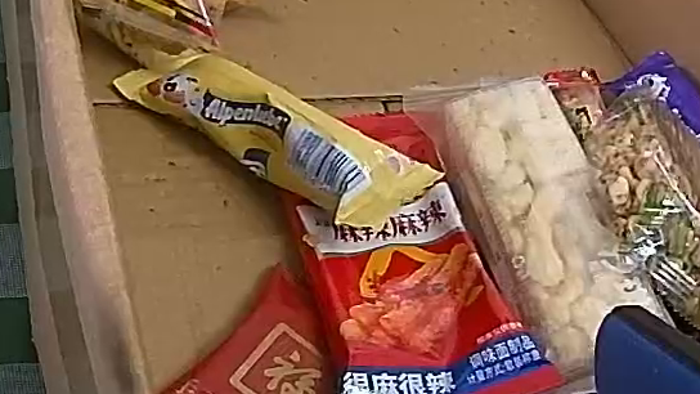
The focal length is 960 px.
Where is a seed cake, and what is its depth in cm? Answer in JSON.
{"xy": [677, 228], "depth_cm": 27.4}
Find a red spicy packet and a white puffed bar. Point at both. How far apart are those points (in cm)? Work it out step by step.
Red spicy packet: at (400, 305), depth ≈ 27.0 cm
White puffed bar: at (535, 215), depth ≈ 29.2 cm
Difference across the image ≈ 5.0 cm
Depth difference = 29.2 - 27.0 = 2.2 cm
Straight-line distance = √(difference across the image² + depth difference²) = √(5.0² + 2.2²) = 5.5 cm
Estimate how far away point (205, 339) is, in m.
0.285
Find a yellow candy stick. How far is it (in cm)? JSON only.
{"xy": [278, 131], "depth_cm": 30.7}
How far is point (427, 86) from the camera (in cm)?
38.9
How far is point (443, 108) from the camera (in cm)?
32.8
